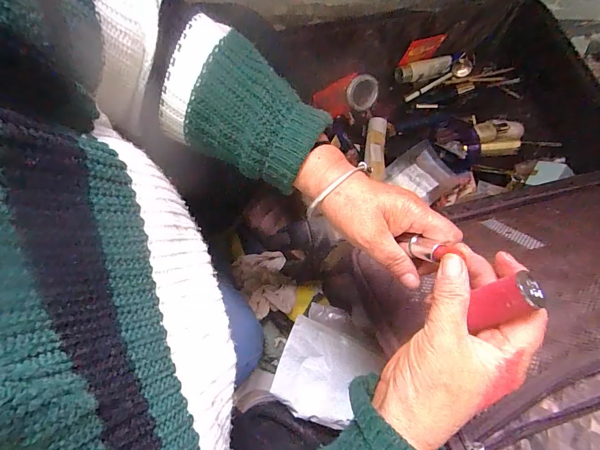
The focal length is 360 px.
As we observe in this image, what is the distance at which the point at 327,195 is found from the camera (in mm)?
277

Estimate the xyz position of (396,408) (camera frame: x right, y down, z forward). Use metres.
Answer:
(0.058, 0.110, 0.215)

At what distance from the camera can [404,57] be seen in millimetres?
699

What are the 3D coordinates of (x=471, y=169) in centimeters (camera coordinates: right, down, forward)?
(33.2, -10.8, 69.1)

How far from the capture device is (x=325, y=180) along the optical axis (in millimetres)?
279

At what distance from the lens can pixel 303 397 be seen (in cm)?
51.6

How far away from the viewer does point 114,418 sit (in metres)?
0.170

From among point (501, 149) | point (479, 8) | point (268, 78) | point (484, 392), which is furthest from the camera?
point (501, 149)

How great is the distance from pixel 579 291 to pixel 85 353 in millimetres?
409

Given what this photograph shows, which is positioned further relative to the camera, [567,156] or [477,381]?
[567,156]

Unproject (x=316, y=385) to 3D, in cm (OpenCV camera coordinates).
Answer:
(2.4, 23.3, 51.8)

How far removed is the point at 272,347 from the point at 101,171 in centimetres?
48.2

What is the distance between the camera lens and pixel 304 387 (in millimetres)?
519

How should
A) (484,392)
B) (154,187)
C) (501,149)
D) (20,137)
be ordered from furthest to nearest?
(501,149) > (154,187) > (484,392) > (20,137)

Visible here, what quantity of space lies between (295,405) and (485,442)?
0.293 m

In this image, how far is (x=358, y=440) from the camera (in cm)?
22.3

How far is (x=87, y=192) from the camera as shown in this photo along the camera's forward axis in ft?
0.642

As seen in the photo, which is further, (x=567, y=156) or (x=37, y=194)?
(x=567, y=156)

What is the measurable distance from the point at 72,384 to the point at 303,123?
0.224 meters

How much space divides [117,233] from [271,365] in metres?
0.519

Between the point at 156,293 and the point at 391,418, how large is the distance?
0.535 ft

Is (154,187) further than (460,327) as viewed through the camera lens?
Yes

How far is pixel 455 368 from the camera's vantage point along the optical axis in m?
0.205
